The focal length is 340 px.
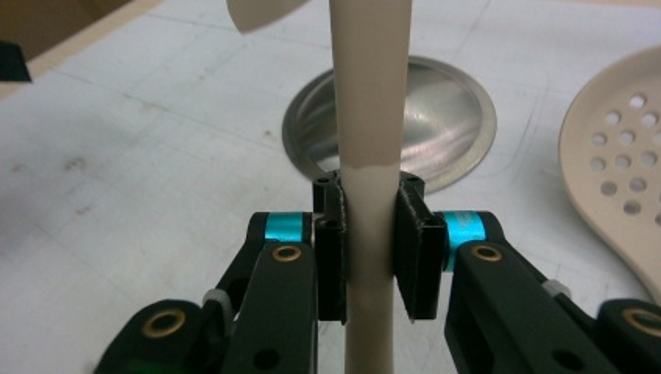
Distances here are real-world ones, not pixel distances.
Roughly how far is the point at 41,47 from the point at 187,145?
1.727m

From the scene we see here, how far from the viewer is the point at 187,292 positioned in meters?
0.183

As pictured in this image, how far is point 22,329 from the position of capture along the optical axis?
0.185 m

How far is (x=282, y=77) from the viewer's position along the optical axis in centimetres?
29.5

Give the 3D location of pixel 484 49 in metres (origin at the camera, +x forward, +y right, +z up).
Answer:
(0.275, 0.125, 0.112)

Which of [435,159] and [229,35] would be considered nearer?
[435,159]

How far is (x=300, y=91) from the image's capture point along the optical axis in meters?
0.274

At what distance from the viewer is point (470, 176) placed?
7.88 inches

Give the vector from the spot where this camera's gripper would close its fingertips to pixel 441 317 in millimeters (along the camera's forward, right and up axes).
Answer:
(42, 42, -53)

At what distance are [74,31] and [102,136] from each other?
5.526ft

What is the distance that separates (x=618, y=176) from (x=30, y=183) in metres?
0.383

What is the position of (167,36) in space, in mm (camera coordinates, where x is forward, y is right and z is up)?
(381, -185, 169)

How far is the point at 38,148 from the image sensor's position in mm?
285

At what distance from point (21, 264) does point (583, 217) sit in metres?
0.323

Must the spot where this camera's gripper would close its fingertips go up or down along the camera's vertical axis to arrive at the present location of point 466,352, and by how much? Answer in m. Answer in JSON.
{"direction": "down", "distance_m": 0.027}

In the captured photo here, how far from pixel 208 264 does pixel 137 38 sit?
1.085 ft

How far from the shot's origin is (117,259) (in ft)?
0.667

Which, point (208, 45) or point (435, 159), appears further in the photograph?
point (208, 45)

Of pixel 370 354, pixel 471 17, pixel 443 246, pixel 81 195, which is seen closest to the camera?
pixel 443 246

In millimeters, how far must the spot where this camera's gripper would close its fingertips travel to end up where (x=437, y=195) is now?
99

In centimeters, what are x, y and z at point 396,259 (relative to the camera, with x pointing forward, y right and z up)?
(9.0, 1.8, -2.0)

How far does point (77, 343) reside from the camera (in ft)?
0.573

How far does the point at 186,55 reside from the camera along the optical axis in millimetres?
347

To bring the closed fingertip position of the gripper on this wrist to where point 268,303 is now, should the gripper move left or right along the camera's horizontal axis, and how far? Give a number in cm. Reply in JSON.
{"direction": "left", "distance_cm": 1.9}

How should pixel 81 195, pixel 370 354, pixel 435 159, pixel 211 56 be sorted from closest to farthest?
pixel 370 354, pixel 435 159, pixel 81 195, pixel 211 56

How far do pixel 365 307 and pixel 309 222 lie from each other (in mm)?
33

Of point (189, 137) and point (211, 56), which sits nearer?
point (189, 137)
